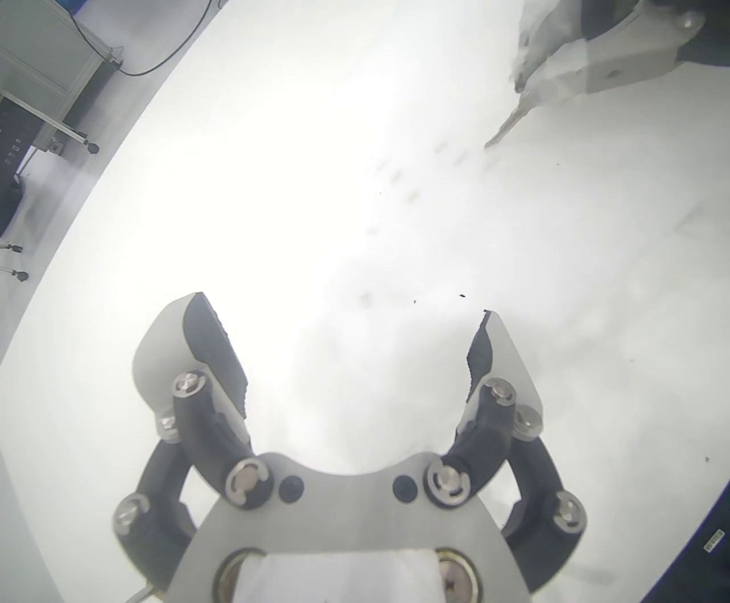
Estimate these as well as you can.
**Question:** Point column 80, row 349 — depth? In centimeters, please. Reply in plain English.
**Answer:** About 27.1 centimetres from the camera.

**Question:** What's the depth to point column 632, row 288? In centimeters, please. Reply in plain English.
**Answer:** About 13.8 centimetres from the camera.

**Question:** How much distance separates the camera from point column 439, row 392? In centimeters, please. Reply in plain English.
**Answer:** Maybe 15.8 centimetres.

